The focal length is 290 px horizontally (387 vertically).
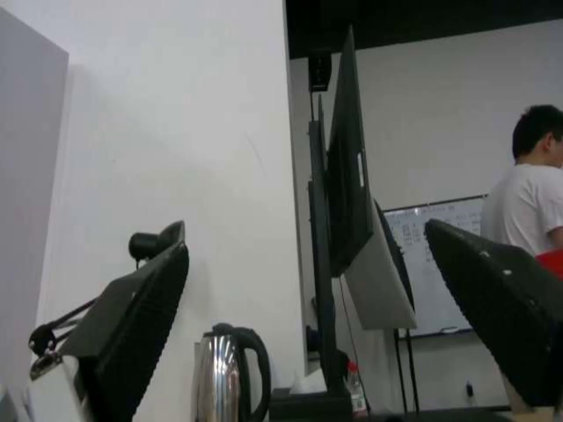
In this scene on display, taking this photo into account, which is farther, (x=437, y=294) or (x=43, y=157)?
(x=437, y=294)

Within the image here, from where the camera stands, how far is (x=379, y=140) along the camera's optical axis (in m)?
3.241

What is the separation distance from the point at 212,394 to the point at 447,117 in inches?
135.48

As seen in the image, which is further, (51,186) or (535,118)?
(535,118)

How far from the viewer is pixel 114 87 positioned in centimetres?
110.3

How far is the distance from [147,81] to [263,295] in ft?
2.496

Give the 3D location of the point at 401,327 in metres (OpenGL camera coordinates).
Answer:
(0.759, -0.536, -1.796)

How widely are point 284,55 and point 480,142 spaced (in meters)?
2.987

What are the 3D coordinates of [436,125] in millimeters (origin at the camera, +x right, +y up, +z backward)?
(1753, 757, -3214)

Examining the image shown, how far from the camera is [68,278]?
0.973 metres

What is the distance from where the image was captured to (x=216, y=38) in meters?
1.102

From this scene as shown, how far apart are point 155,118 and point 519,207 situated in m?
1.535

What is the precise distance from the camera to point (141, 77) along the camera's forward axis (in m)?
1.100

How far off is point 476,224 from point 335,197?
217.8cm

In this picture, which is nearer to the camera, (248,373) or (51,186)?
(248,373)

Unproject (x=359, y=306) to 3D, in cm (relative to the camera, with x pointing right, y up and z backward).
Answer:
(57.4, -50.7, -208.2)

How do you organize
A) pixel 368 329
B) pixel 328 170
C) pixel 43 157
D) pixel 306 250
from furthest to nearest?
1. pixel 306 250
2. pixel 368 329
3. pixel 328 170
4. pixel 43 157

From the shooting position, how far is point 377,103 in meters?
3.360

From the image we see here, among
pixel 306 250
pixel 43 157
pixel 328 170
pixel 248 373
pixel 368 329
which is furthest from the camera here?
pixel 306 250

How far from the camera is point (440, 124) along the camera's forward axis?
320.7 centimetres

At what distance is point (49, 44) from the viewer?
40.82 inches

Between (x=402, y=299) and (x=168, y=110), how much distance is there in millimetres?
1501

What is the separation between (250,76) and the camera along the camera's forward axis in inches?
41.60
